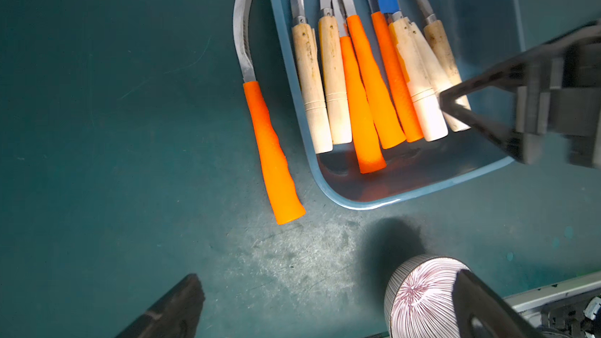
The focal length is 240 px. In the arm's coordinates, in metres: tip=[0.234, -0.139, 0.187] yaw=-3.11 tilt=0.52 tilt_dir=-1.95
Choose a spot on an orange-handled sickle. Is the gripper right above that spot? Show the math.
Orange-handled sickle: at (287, 208)
Spot straight below the gripper: (285, 210)
Gap right in the image ≈ 0.002 m
Gap up in the image ≈ 0.002 m
Image right, in the arm's axes = (cos(yaw), sin(yaw)) = (cos(-3.11), sin(-3.11)) = (-1.000, -0.032)
Image up, in the arm's axes = (-sin(yaw), cos(yaw)) = (0.032, -1.000)
Move = gap right × image right + gap up × image up = 0.002 × (-1.000, -0.032) + 0.002 × (0.032, -1.000) = (-0.002, -0.002) m
Goal = tip + move = (0.234, -0.139) + (-0.002, -0.002) = (0.232, -0.141) m
Distance to move = √((-0.002)² + (-0.002)²) = 0.003 m
Lined up (within 0.02 m)? 0.003 < 0.02, so yes
